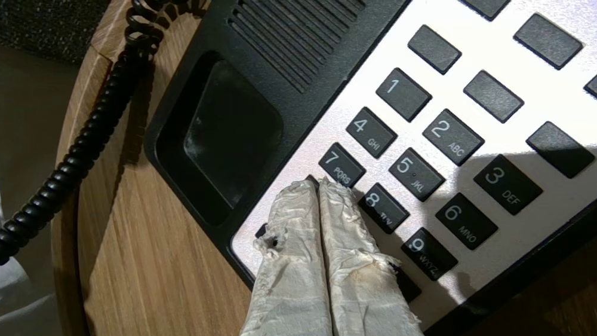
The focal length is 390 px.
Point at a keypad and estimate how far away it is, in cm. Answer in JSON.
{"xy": [452, 136], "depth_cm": 11.3}
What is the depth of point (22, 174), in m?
0.40
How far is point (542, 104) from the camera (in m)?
0.10
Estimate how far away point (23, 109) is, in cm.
38.9
